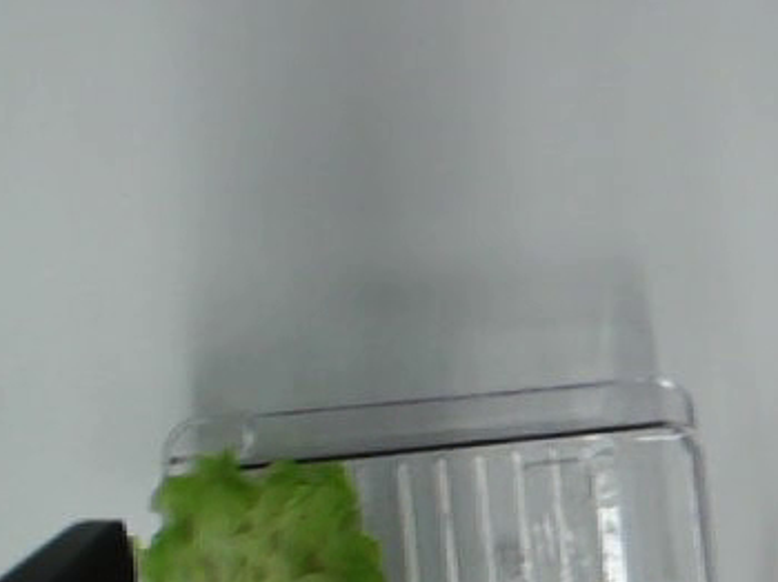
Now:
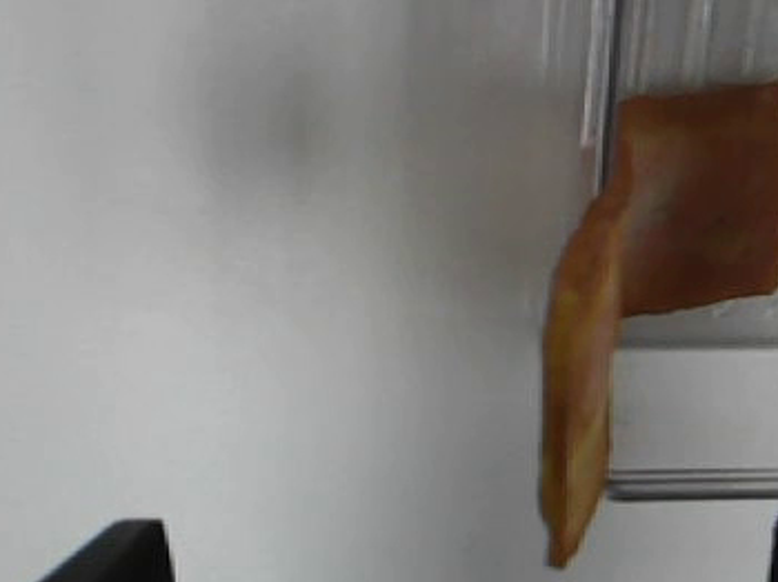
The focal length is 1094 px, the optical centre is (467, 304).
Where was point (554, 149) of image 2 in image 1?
out of view
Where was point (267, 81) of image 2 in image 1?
out of view
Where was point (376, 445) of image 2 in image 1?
out of view
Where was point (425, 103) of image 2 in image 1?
out of view
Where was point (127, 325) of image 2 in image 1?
out of view
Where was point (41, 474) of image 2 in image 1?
out of view
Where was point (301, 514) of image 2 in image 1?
out of view
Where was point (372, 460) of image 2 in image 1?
out of view
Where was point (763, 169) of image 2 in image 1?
out of view
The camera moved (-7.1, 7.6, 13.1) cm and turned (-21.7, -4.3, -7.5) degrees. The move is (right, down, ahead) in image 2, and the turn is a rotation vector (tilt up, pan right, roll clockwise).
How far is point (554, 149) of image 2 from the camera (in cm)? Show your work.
Same point in image 1: out of view, so can't triangulate
Depth ≈ 21.4 cm
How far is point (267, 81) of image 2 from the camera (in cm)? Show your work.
Same point in image 1: out of view, so can't triangulate
Depth ≈ 20.5 cm
